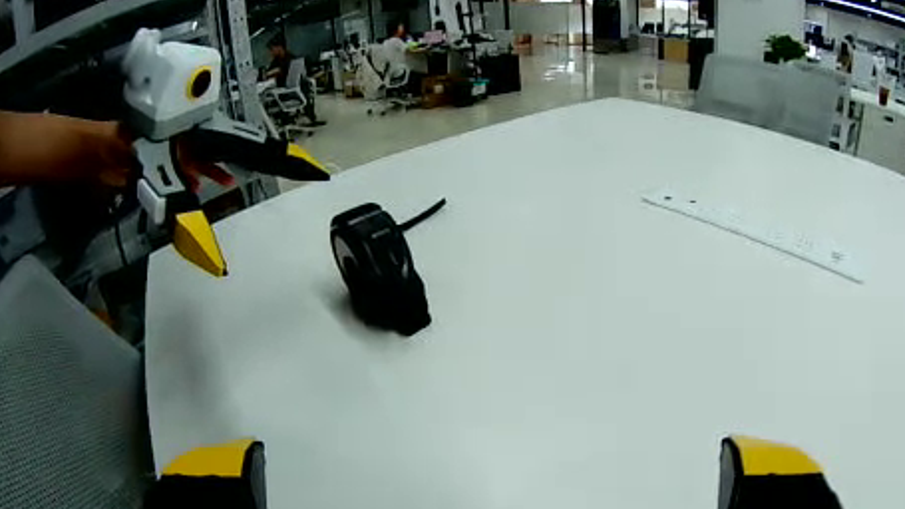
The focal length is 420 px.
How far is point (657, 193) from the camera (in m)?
0.518
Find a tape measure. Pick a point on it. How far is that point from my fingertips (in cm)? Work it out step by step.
Where the fingertips would meet: pixel (510, 439), depth ≈ 12.5 cm
Tape measure: pixel (380, 267), depth ≈ 30.4 cm
Forward = object depth - fingertip depth = 30.4 - 12.5 = 17.9 cm
Right of the fingertips ≈ -9.1 cm
Down from the fingertips ≈ -4.7 cm
Total distance = √(forward² + right² + down²) = √(17.9² + (-9.1)² + (-4.7)²) = 20.6 cm
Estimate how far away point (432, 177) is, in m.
0.610
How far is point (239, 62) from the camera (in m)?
0.826
